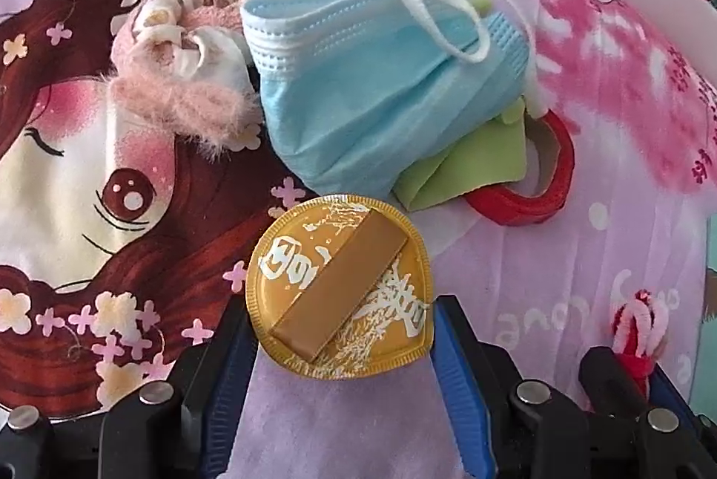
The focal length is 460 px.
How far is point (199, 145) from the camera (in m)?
0.16
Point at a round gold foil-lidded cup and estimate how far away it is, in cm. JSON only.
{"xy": [338, 284], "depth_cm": 11.3}
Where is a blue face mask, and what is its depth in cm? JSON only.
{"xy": [377, 80], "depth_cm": 12.7}
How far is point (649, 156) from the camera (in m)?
0.21
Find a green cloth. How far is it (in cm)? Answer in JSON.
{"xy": [459, 163], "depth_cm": 16.2}
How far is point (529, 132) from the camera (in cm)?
18.9
